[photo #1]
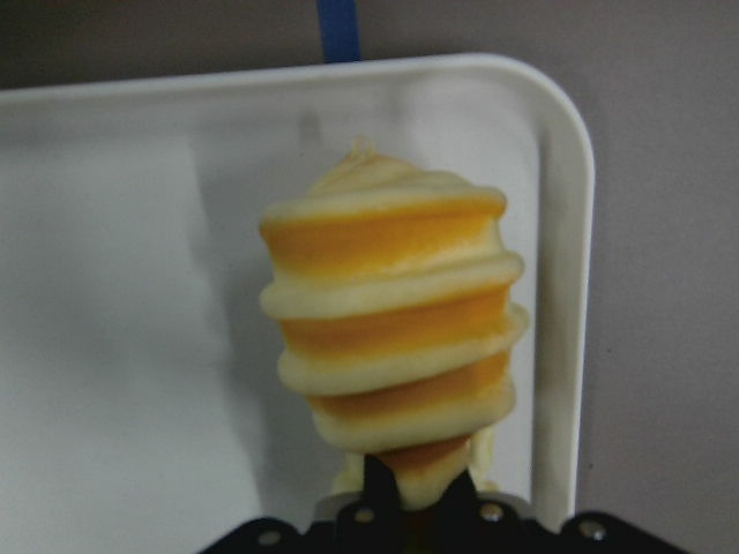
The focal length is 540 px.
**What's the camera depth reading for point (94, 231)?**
approximately 0.150 m

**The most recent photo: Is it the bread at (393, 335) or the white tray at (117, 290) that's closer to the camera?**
the bread

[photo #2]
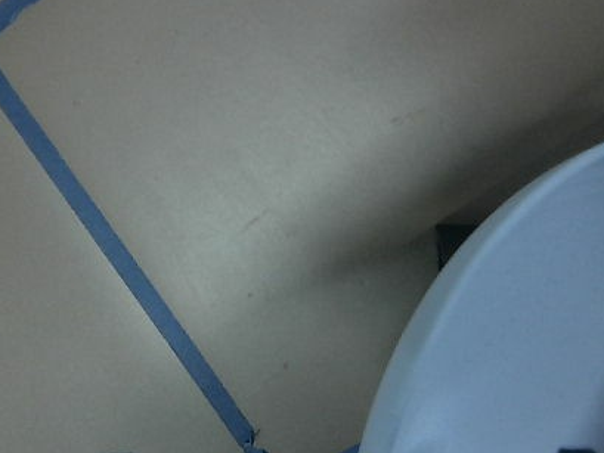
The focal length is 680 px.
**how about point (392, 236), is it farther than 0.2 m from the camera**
yes

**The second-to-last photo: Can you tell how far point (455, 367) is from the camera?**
approximately 0.120 m

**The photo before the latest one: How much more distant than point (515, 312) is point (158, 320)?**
approximately 0.027 m

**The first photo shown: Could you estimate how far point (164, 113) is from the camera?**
approximately 0.141 m

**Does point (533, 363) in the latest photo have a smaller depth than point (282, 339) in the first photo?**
no

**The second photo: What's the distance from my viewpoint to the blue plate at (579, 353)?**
approximately 0.225 m

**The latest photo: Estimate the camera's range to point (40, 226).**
approximately 0.294 m

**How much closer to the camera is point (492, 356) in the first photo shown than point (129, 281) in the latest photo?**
0.166 m

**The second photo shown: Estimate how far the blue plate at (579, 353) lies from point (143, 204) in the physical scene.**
approximately 0.175 m

